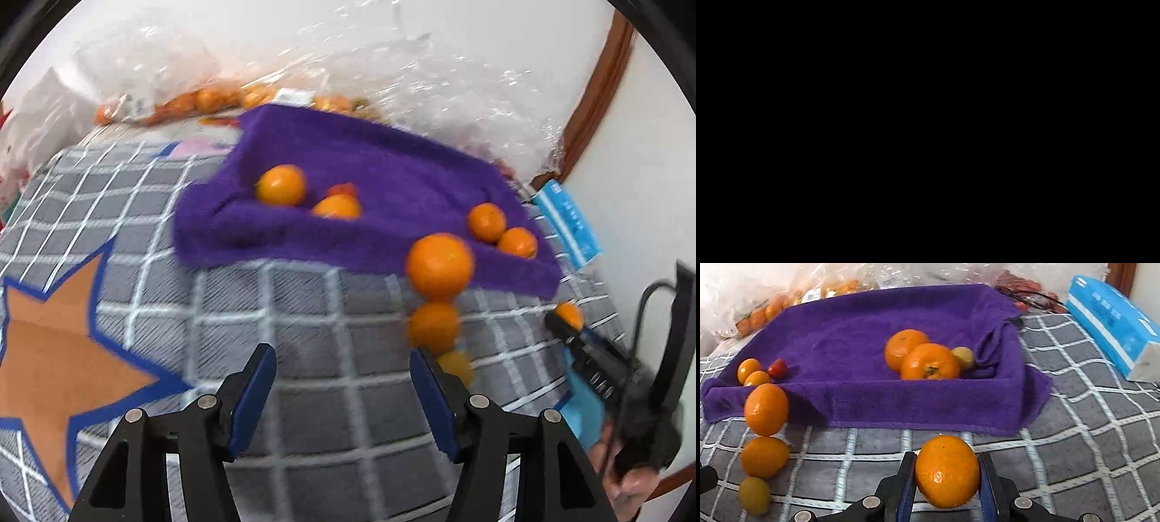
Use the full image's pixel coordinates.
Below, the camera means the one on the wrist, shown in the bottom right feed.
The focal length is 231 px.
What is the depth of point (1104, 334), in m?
0.210
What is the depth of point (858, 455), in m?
0.149
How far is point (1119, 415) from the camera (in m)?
0.150
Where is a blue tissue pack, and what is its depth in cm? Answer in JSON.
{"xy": [1122, 329], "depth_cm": 18.0}
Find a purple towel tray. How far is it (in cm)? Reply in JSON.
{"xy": [869, 333], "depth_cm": 26.2}
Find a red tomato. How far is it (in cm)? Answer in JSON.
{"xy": [777, 367], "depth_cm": 19.7}
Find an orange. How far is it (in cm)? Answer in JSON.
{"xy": [947, 471], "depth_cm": 9.5}
